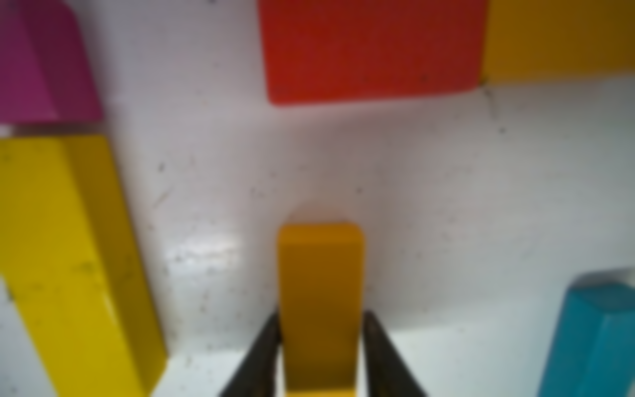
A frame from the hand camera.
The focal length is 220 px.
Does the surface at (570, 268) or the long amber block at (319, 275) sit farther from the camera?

The surface at (570, 268)

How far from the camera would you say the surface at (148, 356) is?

85 mm

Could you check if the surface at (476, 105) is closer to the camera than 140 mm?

Yep

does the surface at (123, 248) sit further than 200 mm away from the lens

Nope

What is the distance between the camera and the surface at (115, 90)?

67 mm

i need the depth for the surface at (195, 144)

73 mm

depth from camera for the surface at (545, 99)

80 mm

